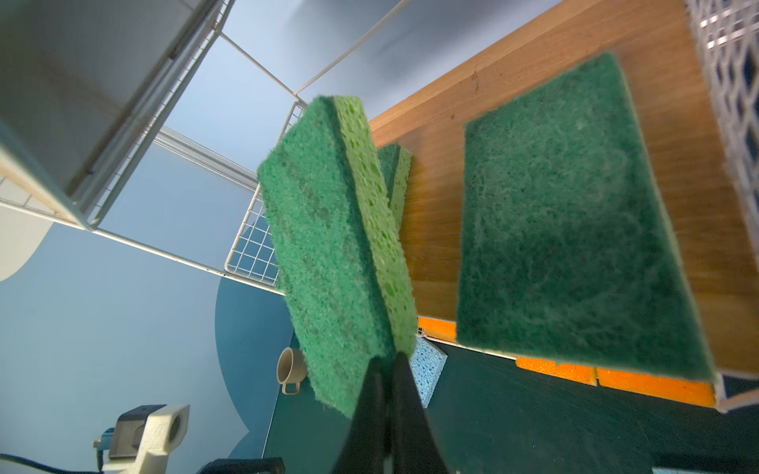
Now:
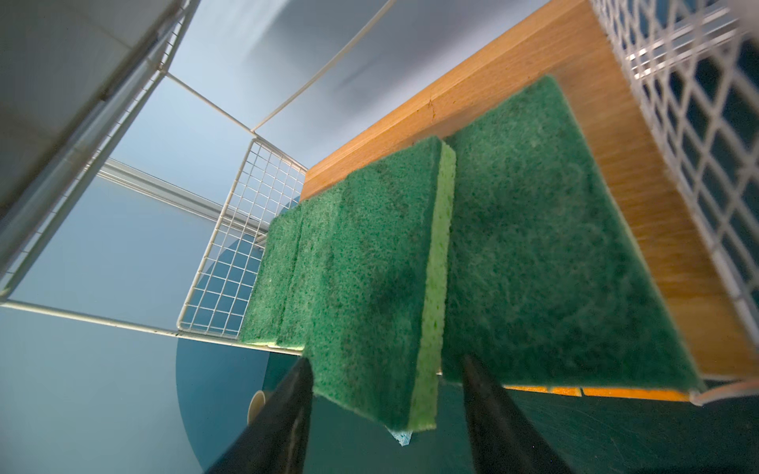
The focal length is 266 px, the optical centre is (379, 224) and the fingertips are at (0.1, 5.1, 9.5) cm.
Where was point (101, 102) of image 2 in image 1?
[170, 61]
